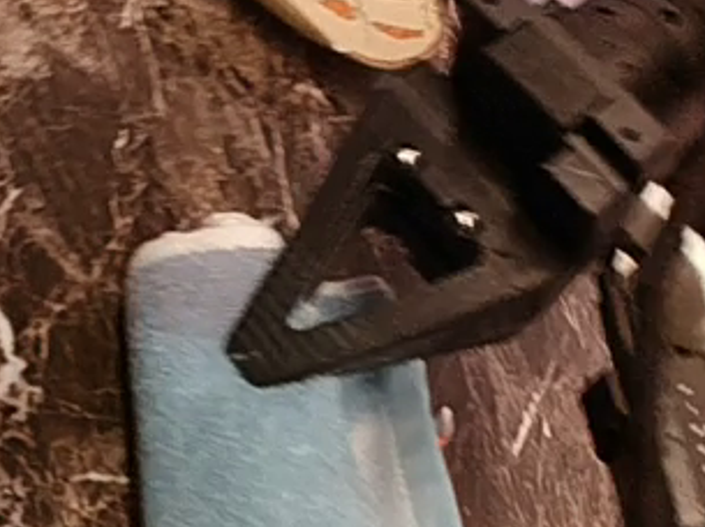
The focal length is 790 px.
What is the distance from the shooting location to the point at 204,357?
18.5cm

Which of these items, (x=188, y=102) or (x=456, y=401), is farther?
(x=456, y=401)

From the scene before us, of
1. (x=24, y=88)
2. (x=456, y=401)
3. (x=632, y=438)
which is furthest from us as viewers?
(x=456, y=401)

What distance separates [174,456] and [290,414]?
2.9 cm

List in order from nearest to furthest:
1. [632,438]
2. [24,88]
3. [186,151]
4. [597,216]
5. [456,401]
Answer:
1. [597,216]
2. [632,438]
3. [24,88]
4. [186,151]
5. [456,401]

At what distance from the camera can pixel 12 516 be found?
16.3 cm

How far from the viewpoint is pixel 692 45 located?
207mm

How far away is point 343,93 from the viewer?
0.358 meters

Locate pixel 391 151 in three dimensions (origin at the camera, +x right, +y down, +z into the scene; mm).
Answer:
(10, -27, 194)

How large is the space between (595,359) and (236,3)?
29.2cm

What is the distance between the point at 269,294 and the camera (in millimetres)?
190

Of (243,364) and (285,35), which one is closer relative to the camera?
(243,364)

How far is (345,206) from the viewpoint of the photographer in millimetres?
194

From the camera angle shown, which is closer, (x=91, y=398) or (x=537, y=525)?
(x=91, y=398)

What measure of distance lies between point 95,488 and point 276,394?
0.051 metres

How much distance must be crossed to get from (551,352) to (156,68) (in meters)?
0.257

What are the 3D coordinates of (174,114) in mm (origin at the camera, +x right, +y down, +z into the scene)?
(-60, -52, 264)

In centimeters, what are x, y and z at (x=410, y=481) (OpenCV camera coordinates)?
(1.9, 6.5, 23.3)

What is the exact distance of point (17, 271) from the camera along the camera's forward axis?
0.191 m

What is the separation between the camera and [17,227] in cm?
19.7

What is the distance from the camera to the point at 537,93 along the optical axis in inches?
6.65

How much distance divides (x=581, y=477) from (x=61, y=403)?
0.291m

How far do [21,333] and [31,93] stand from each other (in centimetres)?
7.8
